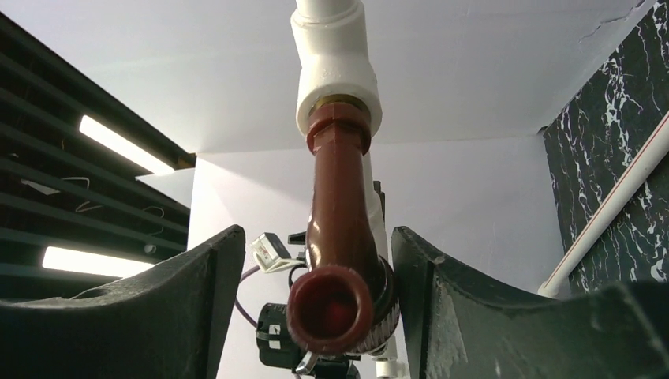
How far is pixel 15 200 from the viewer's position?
165.2 centimetres

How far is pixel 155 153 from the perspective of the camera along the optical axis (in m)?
2.557

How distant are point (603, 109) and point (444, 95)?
27.5cm

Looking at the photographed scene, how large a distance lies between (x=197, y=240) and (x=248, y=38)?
0.615m

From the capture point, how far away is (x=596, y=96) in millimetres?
589

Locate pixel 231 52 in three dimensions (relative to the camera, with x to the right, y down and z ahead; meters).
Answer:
(-0.184, -0.249, 0.605)

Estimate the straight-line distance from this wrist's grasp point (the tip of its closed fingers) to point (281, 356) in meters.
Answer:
0.316

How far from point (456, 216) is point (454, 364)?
0.823 m

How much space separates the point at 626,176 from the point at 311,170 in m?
0.675

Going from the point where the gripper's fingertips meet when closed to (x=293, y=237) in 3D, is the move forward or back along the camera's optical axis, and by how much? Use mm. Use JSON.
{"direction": "forward", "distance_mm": 235}

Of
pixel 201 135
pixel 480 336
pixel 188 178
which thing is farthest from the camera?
pixel 188 178

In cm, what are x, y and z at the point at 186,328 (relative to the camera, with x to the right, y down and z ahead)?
(-4.0, 3.6, 9.1)

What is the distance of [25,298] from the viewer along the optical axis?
1700 millimetres

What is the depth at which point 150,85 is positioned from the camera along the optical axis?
0.709 meters

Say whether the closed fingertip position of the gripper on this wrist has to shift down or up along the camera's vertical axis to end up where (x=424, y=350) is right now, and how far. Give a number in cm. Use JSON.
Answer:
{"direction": "down", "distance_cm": 2.8}

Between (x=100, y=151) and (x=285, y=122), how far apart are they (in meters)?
1.839

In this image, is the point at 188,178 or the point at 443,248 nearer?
the point at 443,248

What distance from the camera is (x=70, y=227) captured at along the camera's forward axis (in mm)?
1938

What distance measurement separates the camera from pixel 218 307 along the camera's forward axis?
0.379ft

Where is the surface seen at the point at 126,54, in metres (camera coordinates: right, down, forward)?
(-0.381, -0.252, 0.619)

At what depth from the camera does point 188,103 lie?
0.770m

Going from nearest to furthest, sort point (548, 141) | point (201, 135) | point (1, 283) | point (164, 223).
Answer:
point (548, 141), point (201, 135), point (1, 283), point (164, 223)

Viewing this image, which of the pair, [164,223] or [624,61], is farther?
[164,223]

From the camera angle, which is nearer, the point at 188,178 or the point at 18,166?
the point at 188,178

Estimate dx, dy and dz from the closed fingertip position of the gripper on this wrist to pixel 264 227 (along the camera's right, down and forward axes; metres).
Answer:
(-0.186, 0.078, 0.791)

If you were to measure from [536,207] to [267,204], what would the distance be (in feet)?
2.261

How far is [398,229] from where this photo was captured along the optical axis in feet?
0.447
